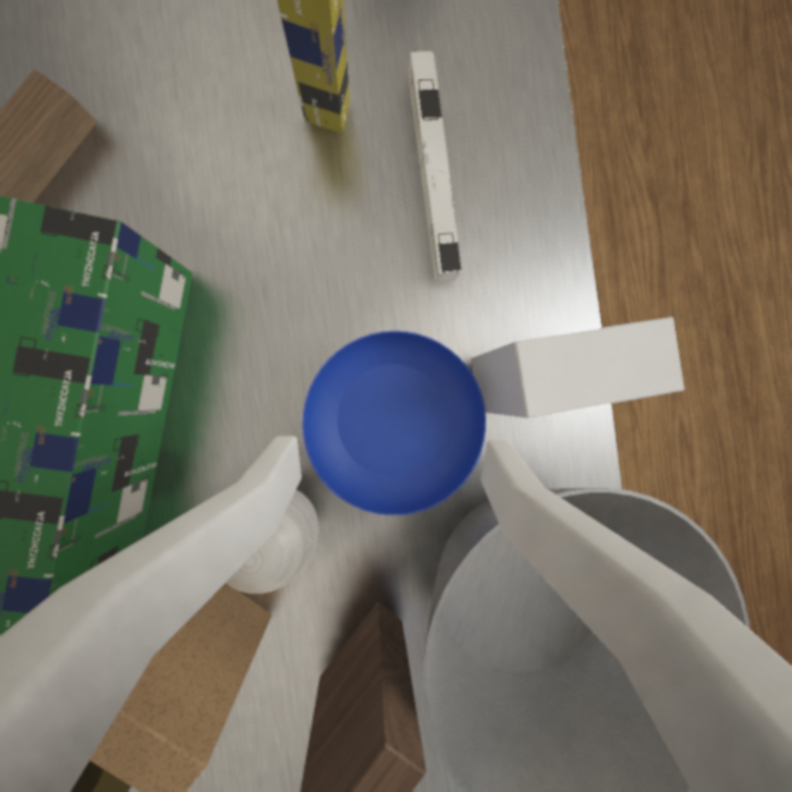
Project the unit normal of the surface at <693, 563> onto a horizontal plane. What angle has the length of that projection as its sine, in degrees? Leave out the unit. 73
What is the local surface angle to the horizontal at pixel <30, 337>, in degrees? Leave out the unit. 0
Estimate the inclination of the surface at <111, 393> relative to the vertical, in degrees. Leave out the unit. 0
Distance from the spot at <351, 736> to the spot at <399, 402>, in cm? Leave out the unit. 17.1
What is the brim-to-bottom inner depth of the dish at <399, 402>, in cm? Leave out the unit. 2.3
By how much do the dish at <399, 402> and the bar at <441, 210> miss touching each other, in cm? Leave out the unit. 4.6
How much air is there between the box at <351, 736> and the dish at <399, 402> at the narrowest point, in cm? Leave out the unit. 6.9
